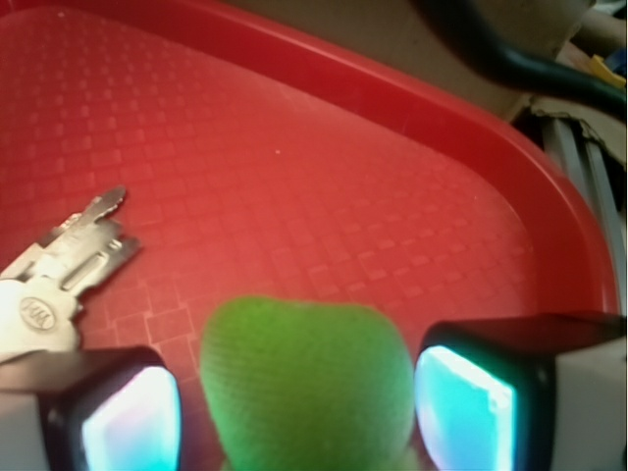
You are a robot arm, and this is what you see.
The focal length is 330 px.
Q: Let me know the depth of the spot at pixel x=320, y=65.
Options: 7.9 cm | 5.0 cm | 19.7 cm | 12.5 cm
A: 12.5 cm
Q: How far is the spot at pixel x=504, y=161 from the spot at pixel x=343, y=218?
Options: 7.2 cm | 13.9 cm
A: 7.2 cm
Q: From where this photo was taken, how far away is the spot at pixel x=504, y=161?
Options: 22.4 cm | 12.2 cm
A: 12.2 cm
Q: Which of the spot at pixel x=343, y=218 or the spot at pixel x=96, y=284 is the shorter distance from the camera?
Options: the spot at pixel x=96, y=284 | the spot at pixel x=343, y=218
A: the spot at pixel x=96, y=284
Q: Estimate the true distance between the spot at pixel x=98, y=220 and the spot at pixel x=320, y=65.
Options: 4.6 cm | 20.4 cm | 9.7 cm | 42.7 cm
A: 9.7 cm
